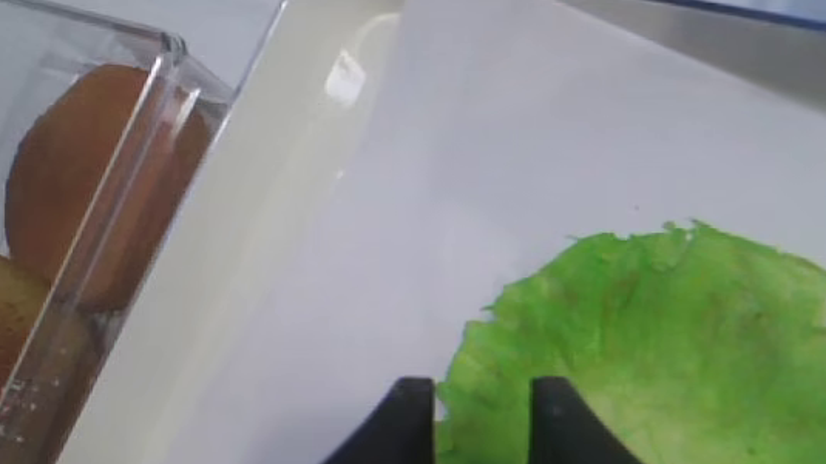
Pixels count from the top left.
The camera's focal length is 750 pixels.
Please find the distance between the lettuce at (741, 364) and the gripper's fingertips. [mm] Roughly is fine. Tell me briefly. Answer: 56 mm from the fingertips.
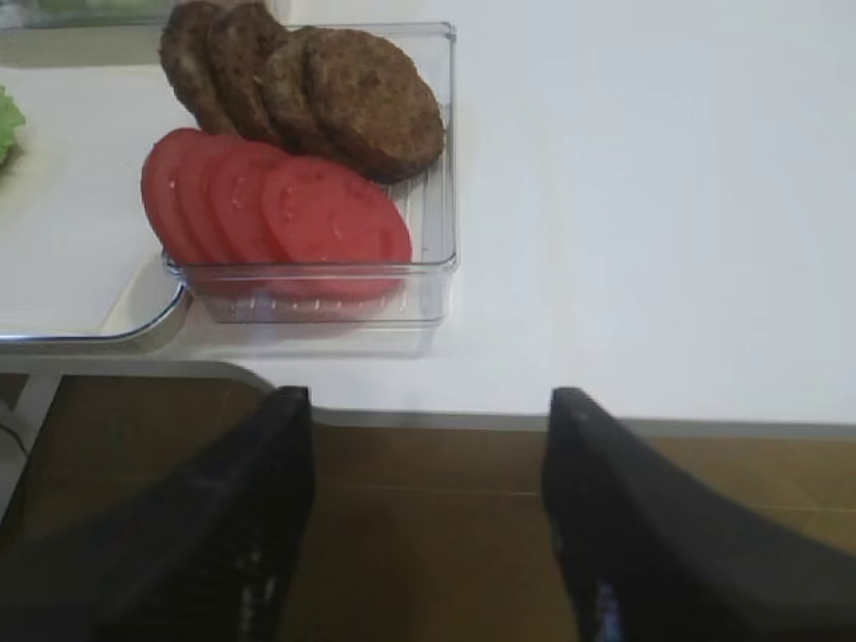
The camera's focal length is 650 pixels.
Please find the distance between the lettuce at (10, 117) and the gripper's fingertips. [mm] Roughly is fine. Tell me briefly. Answer: 393 mm from the fingertips.
